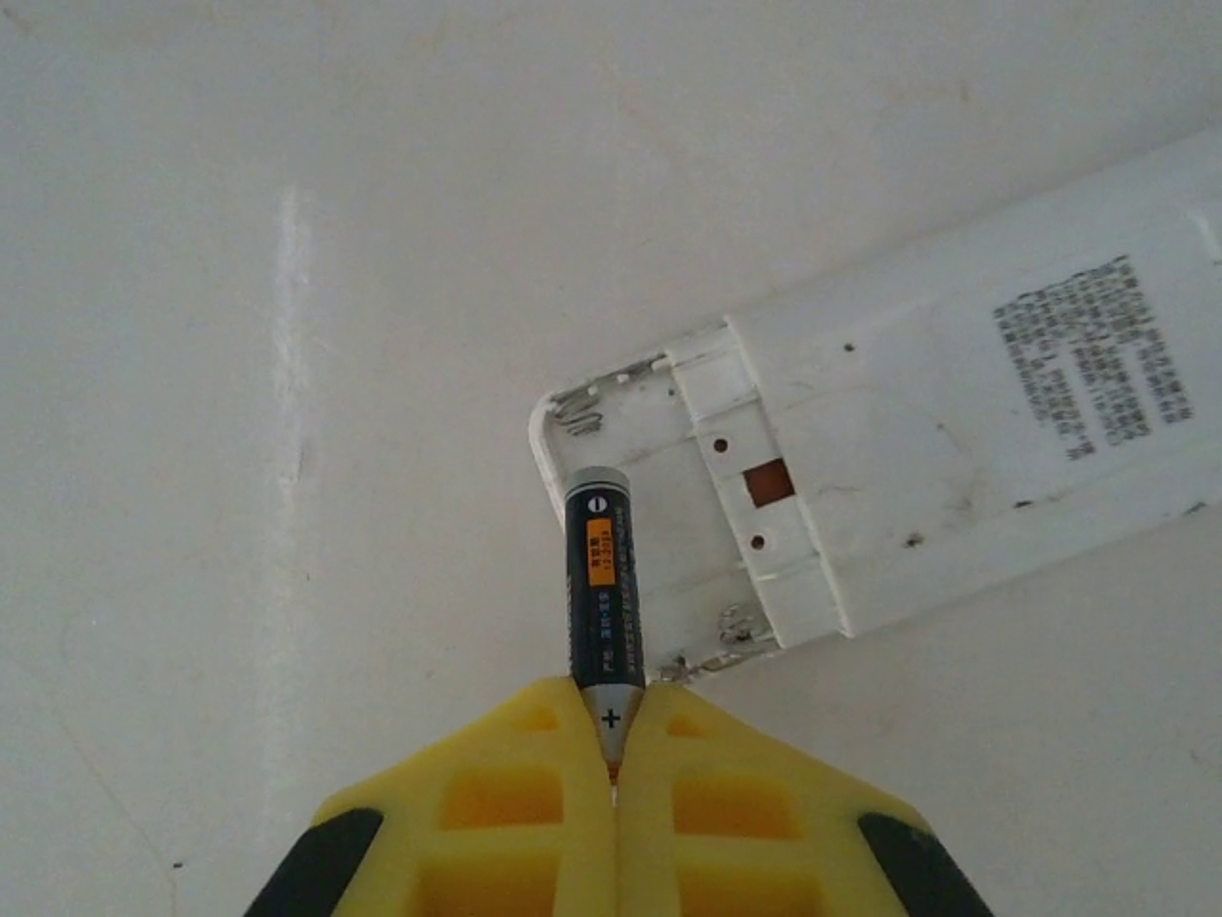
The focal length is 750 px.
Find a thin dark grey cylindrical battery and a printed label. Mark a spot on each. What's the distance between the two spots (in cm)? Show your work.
Thin dark grey cylindrical battery: pixel (604, 612), depth ≈ 9.4 cm
Printed label: pixel (1089, 325), depth ≈ 10.4 cm
Difference across the image ≈ 7.8 cm
Depth difference = 10.4 - 9.4 = 1.0 cm
Distance = √(difference across the image² + depth difference²) = √(7.8² + 1.0²) = 7.9 cm
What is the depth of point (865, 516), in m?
0.108
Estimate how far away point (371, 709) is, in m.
0.131
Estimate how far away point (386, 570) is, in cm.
13.1
